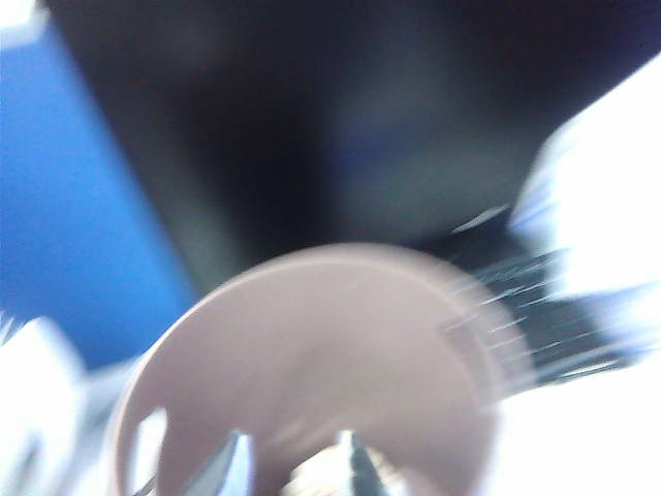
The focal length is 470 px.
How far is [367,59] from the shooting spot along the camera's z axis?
14.44 inches

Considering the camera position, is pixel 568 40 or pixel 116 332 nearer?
pixel 568 40

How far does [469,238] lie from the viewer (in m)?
0.58

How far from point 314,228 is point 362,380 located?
156mm

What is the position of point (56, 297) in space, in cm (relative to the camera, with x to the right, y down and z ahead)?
(-35.2, 6.0, 58.6)

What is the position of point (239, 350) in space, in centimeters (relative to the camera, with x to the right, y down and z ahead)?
(-7.1, 7.2, 33.2)

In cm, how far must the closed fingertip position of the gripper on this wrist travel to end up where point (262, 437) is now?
31.1

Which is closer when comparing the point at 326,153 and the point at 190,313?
the point at 190,313

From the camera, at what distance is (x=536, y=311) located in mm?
546

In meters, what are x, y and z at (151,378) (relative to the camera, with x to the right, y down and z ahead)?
(-0.111, 0.076, 0.277)

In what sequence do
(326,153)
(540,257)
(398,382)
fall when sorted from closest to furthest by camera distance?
(398,382), (326,153), (540,257)

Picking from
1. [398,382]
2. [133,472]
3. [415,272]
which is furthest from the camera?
[398,382]

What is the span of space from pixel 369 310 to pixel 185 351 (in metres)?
0.12

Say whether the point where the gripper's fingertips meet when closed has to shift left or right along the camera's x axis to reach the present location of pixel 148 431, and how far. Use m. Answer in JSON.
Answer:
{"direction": "left", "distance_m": 0.100}

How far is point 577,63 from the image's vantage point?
16.29 inches

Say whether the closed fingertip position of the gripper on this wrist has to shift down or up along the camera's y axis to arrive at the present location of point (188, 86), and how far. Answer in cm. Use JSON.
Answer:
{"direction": "up", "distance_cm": 15.8}

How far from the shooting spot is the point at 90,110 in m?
0.34

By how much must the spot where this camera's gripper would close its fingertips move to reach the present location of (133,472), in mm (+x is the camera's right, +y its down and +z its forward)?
(-99, 80, 153)

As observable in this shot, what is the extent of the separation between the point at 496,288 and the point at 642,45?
0.951 ft

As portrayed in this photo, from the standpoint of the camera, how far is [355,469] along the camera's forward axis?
0.274 feet

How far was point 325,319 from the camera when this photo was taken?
345 millimetres

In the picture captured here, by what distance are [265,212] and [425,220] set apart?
0.545 ft

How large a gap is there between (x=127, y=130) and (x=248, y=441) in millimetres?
257

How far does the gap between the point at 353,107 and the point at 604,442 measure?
15.42 inches

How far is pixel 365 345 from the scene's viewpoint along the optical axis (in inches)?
13.84

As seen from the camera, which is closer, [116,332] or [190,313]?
[190,313]

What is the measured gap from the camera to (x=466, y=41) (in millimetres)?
376
